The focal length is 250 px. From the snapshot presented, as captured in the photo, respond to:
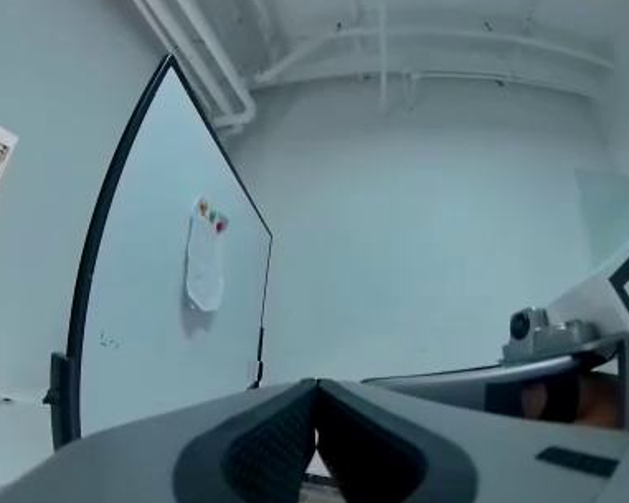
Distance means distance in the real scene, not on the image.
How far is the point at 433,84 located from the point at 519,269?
6.300 feet

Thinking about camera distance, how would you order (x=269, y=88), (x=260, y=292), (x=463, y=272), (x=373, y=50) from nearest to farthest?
(x=260, y=292) → (x=463, y=272) → (x=373, y=50) → (x=269, y=88)

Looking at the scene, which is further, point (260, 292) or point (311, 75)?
point (311, 75)

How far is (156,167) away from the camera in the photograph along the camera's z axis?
417 millimetres

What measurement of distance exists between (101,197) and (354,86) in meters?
2.624

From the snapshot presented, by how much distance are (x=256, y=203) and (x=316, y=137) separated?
31.22 inches

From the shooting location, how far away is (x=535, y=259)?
1.411m

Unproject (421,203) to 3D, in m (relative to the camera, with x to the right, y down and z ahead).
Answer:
(0.764, -0.343, 1.685)

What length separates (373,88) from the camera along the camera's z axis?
220.0 cm

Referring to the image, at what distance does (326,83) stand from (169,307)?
2.693 metres

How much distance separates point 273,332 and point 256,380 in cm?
33.8

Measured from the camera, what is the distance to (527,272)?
4.590 ft

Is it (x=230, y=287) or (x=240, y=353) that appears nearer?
(x=230, y=287)

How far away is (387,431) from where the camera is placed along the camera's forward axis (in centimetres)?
6.5

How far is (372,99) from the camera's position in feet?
7.017

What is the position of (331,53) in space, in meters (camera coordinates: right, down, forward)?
(0.161, -1.910, 2.038)

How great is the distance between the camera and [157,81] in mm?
371

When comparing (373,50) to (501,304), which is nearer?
(501,304)

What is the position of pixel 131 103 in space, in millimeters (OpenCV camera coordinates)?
(-1131, -928, 1207)

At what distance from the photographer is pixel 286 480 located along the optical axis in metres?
0.078

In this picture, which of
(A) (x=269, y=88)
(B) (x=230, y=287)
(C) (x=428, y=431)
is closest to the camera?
(C) (x=428, y=431)

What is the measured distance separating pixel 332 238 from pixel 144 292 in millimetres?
1371

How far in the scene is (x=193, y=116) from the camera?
0.522 meters
